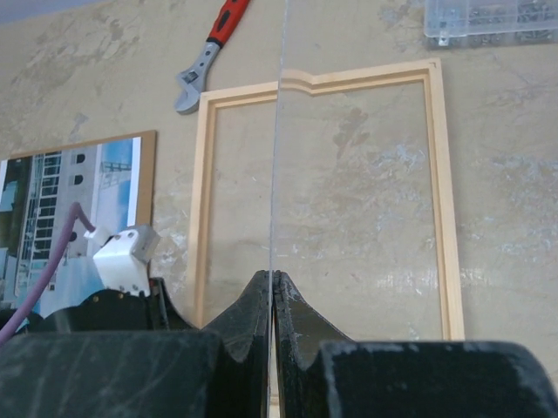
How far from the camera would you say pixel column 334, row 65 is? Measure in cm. Maybe 54 cm.
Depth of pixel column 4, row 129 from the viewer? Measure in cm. Maybe 70 cm.
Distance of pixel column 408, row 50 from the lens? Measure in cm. About 51 cm from the camera.
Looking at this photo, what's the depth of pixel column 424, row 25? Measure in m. Pixel column 424, row 25 sits about 0.49 m away.
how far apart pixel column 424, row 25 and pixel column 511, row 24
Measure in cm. Around 10 cm, point to point.
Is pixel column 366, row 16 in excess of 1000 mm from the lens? no
